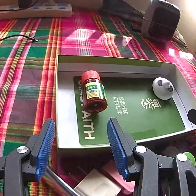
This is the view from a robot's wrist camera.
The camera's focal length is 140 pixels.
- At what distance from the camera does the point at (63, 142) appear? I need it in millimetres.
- 163 mm
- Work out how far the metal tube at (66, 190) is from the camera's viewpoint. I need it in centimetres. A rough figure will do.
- 12 cm
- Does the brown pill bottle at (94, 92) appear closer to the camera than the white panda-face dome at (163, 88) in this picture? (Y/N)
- Y
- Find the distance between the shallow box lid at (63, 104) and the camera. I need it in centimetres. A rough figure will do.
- 20 cm
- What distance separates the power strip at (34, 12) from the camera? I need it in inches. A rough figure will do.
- 13 in
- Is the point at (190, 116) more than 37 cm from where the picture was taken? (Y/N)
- N
